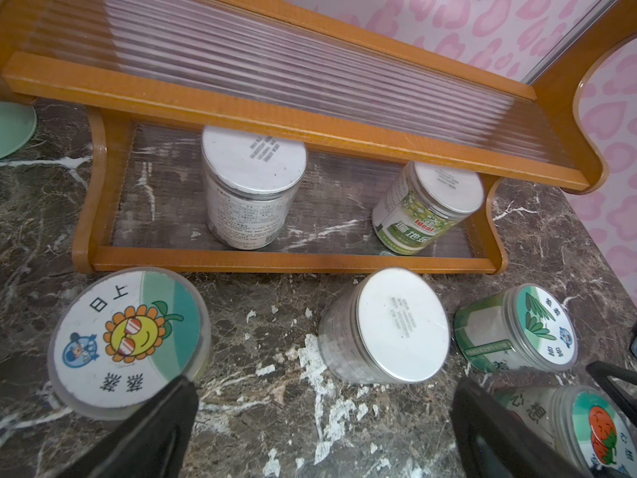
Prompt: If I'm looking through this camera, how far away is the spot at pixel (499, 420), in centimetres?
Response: Roughly 7 cm from the viewpoint.

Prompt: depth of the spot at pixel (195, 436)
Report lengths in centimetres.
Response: Its depth is about 22 cm.

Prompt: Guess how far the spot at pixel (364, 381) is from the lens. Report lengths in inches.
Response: Its depth is about 9 in.

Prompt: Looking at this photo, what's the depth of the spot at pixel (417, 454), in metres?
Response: The spot at pixel (417, 454) sits about 0.27 m away.

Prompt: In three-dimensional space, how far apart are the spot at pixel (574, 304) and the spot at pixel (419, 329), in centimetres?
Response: approx 41 cm

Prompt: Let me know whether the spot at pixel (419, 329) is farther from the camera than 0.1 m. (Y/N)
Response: Y.

